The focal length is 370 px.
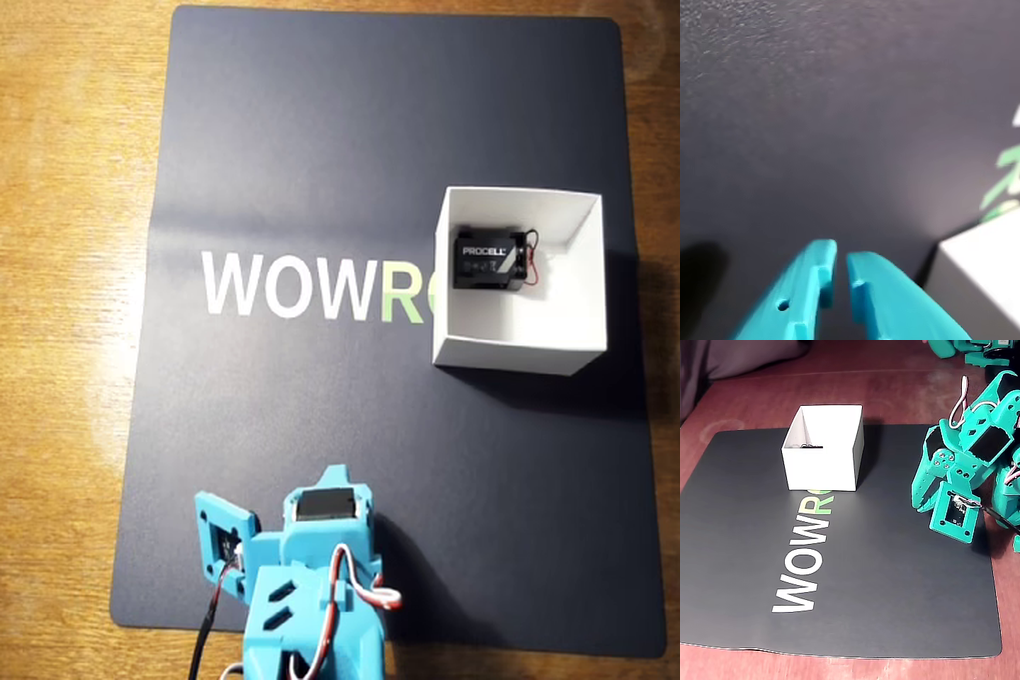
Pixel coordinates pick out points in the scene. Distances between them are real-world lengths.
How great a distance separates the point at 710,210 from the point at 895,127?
78mm

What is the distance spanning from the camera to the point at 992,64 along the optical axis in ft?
0.550

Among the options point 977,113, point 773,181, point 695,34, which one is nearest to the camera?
point 695,34

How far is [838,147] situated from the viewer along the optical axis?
13.7 centimetres

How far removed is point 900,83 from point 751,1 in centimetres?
6.5

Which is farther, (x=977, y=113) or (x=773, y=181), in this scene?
(x=977, y=113)

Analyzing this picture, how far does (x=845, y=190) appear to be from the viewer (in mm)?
151

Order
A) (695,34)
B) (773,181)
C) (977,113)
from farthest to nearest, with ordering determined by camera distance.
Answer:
(977,113), (773,181), (695,34)

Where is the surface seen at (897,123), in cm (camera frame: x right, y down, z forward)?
(1.9, -1.8, 15.0)

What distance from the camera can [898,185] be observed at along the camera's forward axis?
0.568 ft

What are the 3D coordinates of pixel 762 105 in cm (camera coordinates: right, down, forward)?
(-2.6, -1.9, 10.8)

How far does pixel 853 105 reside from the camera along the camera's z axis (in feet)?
0.429

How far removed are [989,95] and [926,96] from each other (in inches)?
1.63

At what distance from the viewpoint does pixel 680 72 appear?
8.9 centimetres

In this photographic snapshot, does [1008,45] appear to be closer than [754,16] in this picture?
No

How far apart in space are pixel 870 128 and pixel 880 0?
1.75 inches

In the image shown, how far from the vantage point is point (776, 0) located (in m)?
0.095

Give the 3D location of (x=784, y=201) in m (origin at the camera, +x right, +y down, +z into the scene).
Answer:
(-0.024, 0.012, 0.134)

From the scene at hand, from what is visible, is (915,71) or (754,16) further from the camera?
(915,71)

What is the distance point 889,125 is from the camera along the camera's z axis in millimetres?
147

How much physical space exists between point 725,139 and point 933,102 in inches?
3.48

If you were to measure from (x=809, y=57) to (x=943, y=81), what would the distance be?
6.6 cm

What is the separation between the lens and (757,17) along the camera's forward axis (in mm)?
94
